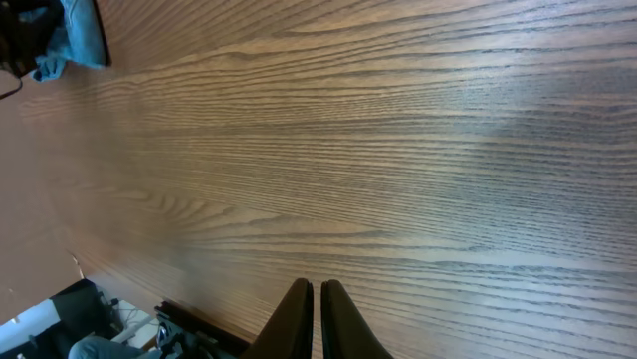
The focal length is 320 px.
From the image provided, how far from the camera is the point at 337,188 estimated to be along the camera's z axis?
10.81 inches

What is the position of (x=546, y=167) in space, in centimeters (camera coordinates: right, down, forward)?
(13.4, -0.6, 18.6)

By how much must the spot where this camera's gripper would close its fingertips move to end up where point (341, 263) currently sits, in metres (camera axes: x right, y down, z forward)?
(0.024, 0.044, 0.203)

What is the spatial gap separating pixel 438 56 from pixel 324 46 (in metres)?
0.084

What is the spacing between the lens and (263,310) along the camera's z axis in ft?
1.291

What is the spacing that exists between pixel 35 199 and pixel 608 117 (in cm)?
98.9

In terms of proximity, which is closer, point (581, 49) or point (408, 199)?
point (581, 49)

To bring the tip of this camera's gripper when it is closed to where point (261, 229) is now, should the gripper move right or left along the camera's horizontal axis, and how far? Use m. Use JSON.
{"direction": "left", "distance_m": 0.058}

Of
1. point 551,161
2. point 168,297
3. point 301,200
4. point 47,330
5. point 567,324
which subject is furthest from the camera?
point 47,330

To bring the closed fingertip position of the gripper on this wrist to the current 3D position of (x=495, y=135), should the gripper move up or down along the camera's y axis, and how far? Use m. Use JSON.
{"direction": "up", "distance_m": 0.061}

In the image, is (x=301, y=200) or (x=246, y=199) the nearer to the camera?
(x=301, y=200)

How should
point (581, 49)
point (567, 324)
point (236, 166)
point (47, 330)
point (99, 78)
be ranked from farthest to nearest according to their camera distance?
point (47, 330)
point (99, 78)
point (236, 166)
point (567, 324)
point (581, 49)

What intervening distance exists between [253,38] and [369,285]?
9.40 inches

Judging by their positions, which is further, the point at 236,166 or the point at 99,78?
the point at 99,78

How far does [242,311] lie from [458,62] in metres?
0.380

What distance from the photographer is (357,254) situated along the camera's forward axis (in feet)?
0.933

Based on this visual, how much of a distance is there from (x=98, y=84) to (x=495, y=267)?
20.86 inches

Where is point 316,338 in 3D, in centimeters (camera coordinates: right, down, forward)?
(0.0, 17.2, 34.6)

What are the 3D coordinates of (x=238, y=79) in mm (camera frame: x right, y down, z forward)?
(-72, -92, 300)

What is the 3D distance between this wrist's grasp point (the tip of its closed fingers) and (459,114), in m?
0.161

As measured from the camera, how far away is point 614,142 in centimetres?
16.6

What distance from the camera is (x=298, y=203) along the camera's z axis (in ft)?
1.005

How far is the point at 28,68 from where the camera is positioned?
399mm

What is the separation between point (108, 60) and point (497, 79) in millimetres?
452

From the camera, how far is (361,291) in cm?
29.4

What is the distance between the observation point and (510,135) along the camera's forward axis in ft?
0.628

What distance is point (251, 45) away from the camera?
0.917 ft
